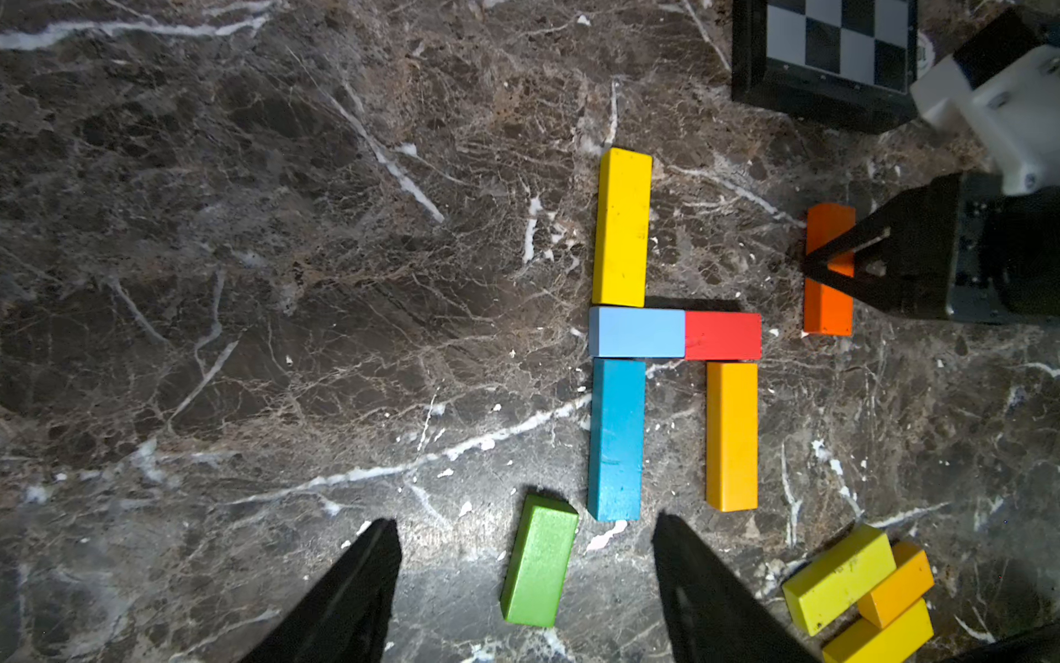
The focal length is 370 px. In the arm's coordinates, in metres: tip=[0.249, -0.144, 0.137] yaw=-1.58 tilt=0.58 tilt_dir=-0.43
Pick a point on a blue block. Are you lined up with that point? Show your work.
Blue block: pixel (616, 450)
Going straight down, the gripper lands at: (464, 427)
Offset right in the image ≈ 0.089 m
Offset up in the image ≈ -0.014 m
Image right, in the arm's axes = (cos(yaw), sin(yaw)) = (cos(-1.58), sin(-1.58)) = (-0.009, -1.000)
Image up, in the arm's axes = (-sin(yaw), cos(yaw)) = (1.000, -0.009)
Move = offset right * image right + offset up * image up = 0.089 * (-0.009, -1.000) + (-0.014) * (1.000, -0.009) = (-0.015, -0.089) m
Goal = tip + move = (0.249, -0.144) + (-0.015, -0.089) = (0.234, -0.233) m
Length of the move = sqrt((-0.015)^2 + (-0.089)^2) = 0.090 m
Lined up (within 0.02 m)? 0.090 >= 0.02, so no
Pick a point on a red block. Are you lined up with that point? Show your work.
Red block: pixel (723, 337)
Going straight down, the gripper lands at: (464, 427)
Offset right in the image ≈ 0.167 m
Offset up in the image ≈ 0.050 m
Image right, in the arm's axes = (cos(yaw), sin(yaw)) = (cos(-1.58), sin(-1.58)) = (-0.009, -1.000)
Image up, in the arm's axes = (-sin(yaw), cos(yaw)) = (1.000, -0.009)
Move = offset right * image right + offset up * image up = 0.167 * (-0.009, -1.000) + 0.050 * (1.000, -0.009) = (0.048, -0.167) m
Goal = tip + move = (0.249, -0.144) + (0.048, -0.167) = (0.297, -0.311) m
Length of the move = sqrt(0.048^2 + (-0.167)^2) = 0.174 m
Lined up (within 0.02 m)? 0.174 >= 0.02, so no
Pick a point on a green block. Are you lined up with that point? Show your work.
Green block: pixel (531, 592)
Going straight down, the gripper lands at: (464, 427)
Offset right in the image ≈ 0.037 m
Offset up in the image ≈ -0.085 m
Image right, in the arm's axes = (cos(yaw), sin(yaw)) = (cos(-1.58), sin(-1.58)) = (-0.009, -1.000)
Image up, in the arm's axes = (-sin(yaw), cos(yaw)) = (1.000, -0.009)
Move = offset right * image right + offset up * image up = 0.037 * (-0.009, -1.000) + (-0.085) * (1.000, -0.009) = (-0.085, -0.036) m
Goal = tip + move = (0.249, -0.144) + (-0.085, -0.036) = (0.164, -0.180) m
Length of the move = sqrt((-0.085)^2 + (-0.036)^2) = 0.092 m
Lined up (within 0.02 m)? 0.092 >= 0.02, so no
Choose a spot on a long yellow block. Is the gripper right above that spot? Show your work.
Long yellow block: pixel (620, 272)
Going straight down, the gripper lands at: (464, 427)
Offset right in the image ≈ 0.092 m
Offset up in the image ≈ 0.087 m
Image right, in the arm's axes = (cos(yaw), sin(yaw)) = (cos(-1.58), sin(-1.58)) = (-0.009, -1.000)
Image up, in the arm's axes = (-sin(yaw), cos(yaw)) = (1.000, -0.009)
Move = offset right * image right + offset up * image up = 0.092 * (-0.009, -1.000) + 0.087 * (1.000, -0.009) = (0.086, -0.093) m
Goal = tip + move = (0.249, -0.144) + (0.086, -0.093) = (0.335, -0.237) m
Length of the move = sqrt(0.086^2 + (-0.093)^2) = 0.127 m
Lined up (within 0.02 m)? 0.127 >= 0.02, so no
